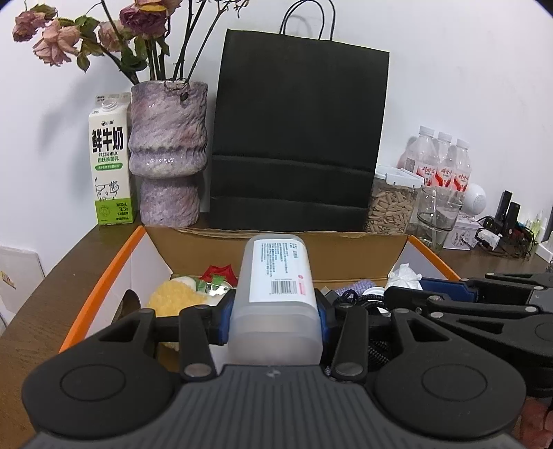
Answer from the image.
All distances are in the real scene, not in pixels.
1. how far apart the spot at pixel (470, 106) and the spot at pixel (273, 332)
approx. 693mm
2. how far apart the spot at pixel (391, 49) and the spot at pixel (211, 209)
approx. 479mm
3. how far apart the spot at pixel (412, 99) and the spot at pixel (112, 161)
approx. 600mm
4. Need depth of the spot at pixel (470, 106) from the camera.
approx. 444mm
5. I wonder if the spot at pixel (412, 99) is further away from the camera than the spot at pixel (112, 161).
yes
6. Tell me the distance from the camera to the spot at pixel (211, 209).
approx. 396mm
